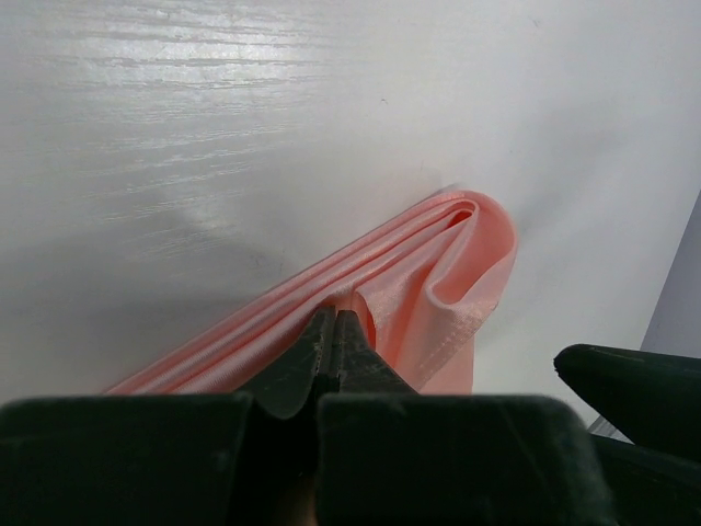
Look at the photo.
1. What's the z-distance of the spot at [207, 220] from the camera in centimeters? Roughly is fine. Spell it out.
twelve centimetres
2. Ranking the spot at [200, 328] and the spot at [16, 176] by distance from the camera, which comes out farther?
the spot at [200, 328]
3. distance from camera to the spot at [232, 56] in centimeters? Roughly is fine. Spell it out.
eleven centimetres
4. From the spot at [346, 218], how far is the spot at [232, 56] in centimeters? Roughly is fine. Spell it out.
six centimetres
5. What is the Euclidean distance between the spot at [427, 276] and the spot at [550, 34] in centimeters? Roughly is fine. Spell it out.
thirteen centimetres
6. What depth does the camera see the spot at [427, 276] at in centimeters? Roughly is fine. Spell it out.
seventeen centimetres
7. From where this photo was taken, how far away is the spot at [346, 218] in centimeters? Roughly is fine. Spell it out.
fifteen centimetres
